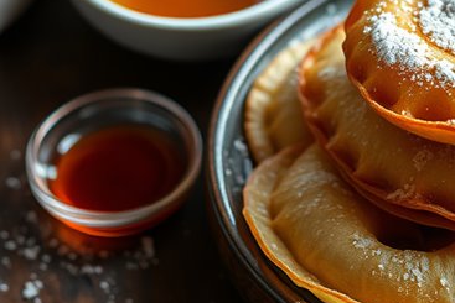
[request] Which lies at a shorter distance from the camera: the small glass bowl located at x=103, y=120 or the golden fried pastry located at x=408, y=255?
[reply] the golden fried pastry
[request] distance camera pixel x=179, y=230
Answer in inches. Round it.
[reply] 25 inches
[request] What is the distance between the camera and pixel x=267, y=137 in inches? Round it.
[reply] 24 inches
[request] For this image, determine the depth of pixel x=203, y=81. Answer in inches. Round it.
[reply] 27 inches
